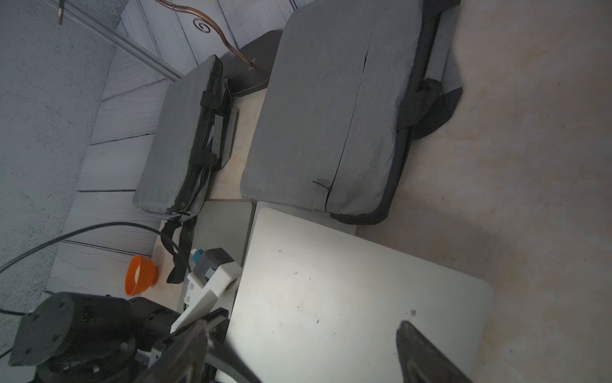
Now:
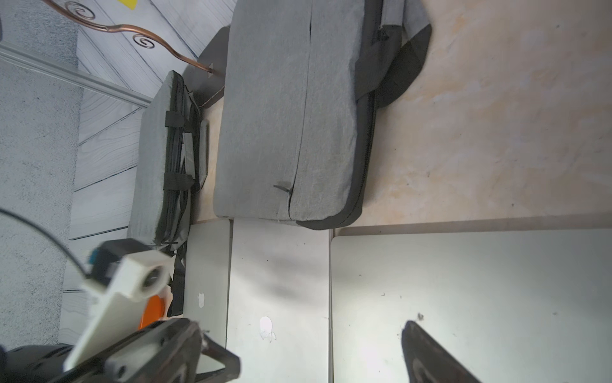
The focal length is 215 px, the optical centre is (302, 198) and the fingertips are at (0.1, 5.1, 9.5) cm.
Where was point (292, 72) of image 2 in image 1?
[341, 91]
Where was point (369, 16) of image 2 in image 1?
[417, 68]
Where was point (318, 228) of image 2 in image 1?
[348, 222]
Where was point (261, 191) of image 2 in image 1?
[298, 183]
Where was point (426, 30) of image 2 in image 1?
[458, 90]
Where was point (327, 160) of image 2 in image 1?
[366, 170]
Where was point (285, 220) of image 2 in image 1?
[319, 211]
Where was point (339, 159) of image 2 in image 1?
[376, 172]
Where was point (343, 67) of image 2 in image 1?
[390, 101]
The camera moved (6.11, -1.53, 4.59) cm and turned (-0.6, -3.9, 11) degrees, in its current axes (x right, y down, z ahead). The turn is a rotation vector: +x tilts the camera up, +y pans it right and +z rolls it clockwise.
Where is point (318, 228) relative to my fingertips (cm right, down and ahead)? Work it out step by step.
In image 1: (348, 222)
Lens distortion: small
With the camera's turn undone = (348, 222) rotated by (0.6, 3.9, -11) degrees = (367, 209)
Shift in x = 367 - 318 = 49 px
Pixels from centre = 367 - 302 = 65 px
Depth = (focal length * move right - pixels from centre * move ahead) / shift = (215 * 6.11 - 65 * 4.59) / 49 = (1313.65 - 298.35) / 49 = 1015.3 / 49 = 20.7 cm
Right of the camera ~ 1.5 cm
Down from the camera ~ 2.6 cm
Offset = (right, down, depth) - fingertips = (1.5, 2.6, 20.7) - (0.1, 5.1, 9.5) = (1.4, -2.5, 11.2) cm
Is that point where the fingertips would close? no
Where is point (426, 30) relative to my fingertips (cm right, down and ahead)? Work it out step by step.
In image 1: (458, 90)
Lens distortion: small
With the camera's turn undone = (458, 90) rotated by (0.6, 3.9, -11) degrees = (457, 51)
Shift in x = 457 - 426 = 31 px
Pixels from centre = 457 - 302 = 155 px
Depth = (focal length * move right - pixels from centre * move ahead) / shift = (215 * 6.11 - 155 * 4.59) / 31 = (1313.65 - 711.45) / 31 = 602.2 / 31 = 19.4 cm
Right of the camera ~ 11.2 cm
Down from the camera ~ -14.3 cm
Offset = (right, down, depth) - fingertips = (11.2, -14.3, 19.4) - (0.1, 5.1, 9.5) = (11.1, -19.4, 9.9) cm
Is that point where the fingertips would close? no
